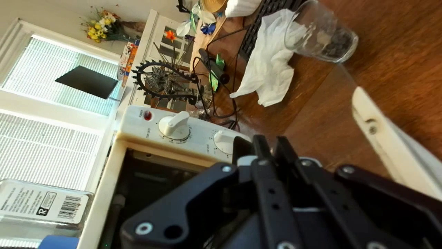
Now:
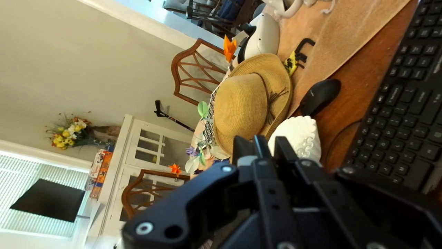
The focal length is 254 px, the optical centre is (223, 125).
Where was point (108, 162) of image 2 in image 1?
[134, 54]
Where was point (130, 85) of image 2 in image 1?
out of view
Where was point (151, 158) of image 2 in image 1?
[175, 55]
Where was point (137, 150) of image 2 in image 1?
[161, 46]
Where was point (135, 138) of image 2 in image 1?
[159, 34]
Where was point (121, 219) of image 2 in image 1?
[145, 102]
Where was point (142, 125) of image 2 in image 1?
[166, 22]
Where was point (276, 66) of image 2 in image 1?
out of view
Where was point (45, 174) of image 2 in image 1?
[83, 62]
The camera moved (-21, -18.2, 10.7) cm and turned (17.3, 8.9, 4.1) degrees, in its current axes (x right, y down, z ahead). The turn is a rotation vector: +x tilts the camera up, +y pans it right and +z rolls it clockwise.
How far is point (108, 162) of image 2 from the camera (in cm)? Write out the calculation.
In image 1: (134, 54)
Lens distortion: small
Without the rotation = (134, 54) rotated by (-17.3, -8.9, -4.1) degrees = (88, 139)
Disparity in y = 139 - 162 = -23 px
Pixels from centre = 139 - 125 = 14 px
Depth = (focal length * move down - pixels from centre * move ahead) / disparity = (254 * (-18.2) - 14 * 10.7) / (-23) = (-4622.8 - 149.8) / (-23) = -4772.6 / (-23) = 207.5 cm
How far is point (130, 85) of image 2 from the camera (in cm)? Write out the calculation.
In image 1: out of view, so can't triangulate
Estimated depth ~ 211.6 cm
